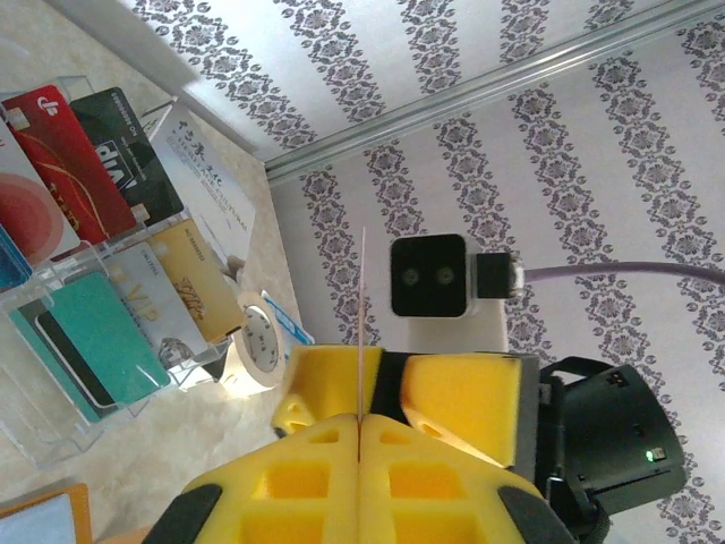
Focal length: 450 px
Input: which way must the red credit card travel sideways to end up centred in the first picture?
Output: right
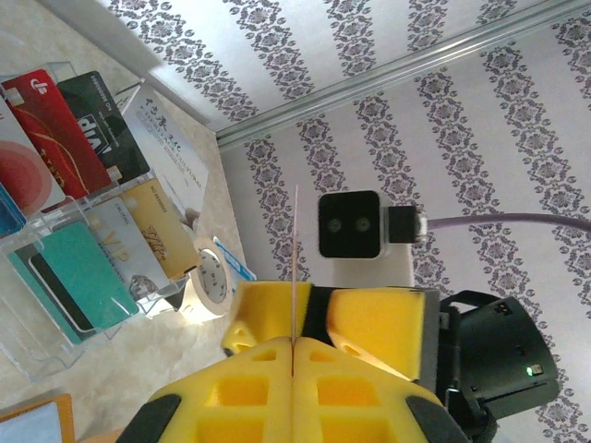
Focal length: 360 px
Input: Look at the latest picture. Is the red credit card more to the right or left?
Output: left
